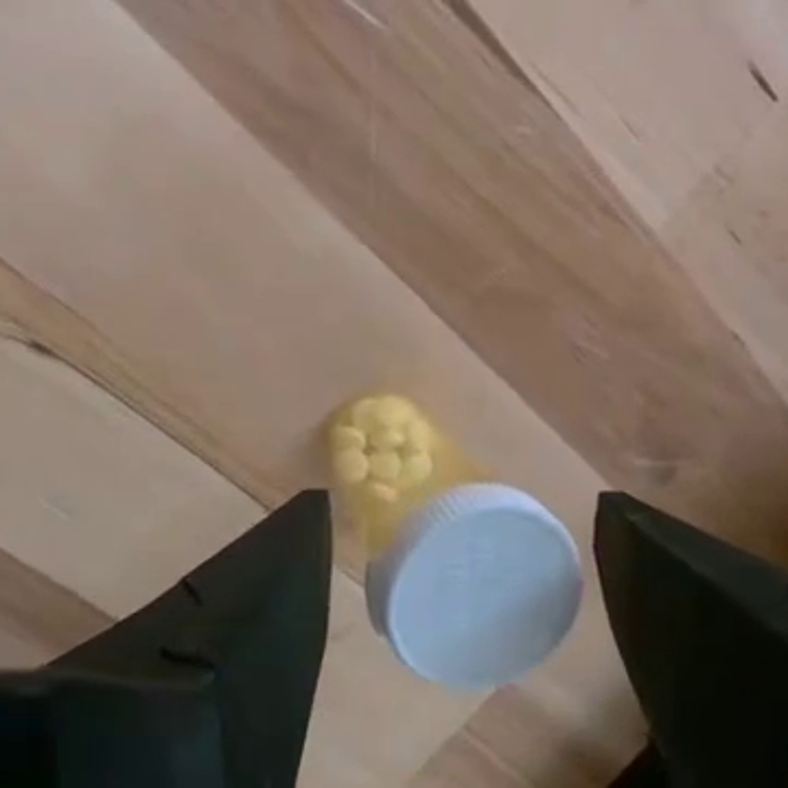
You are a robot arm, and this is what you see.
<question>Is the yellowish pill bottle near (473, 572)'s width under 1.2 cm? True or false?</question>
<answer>false</answer>
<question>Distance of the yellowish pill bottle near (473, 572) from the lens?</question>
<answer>8.8 cm</answer>
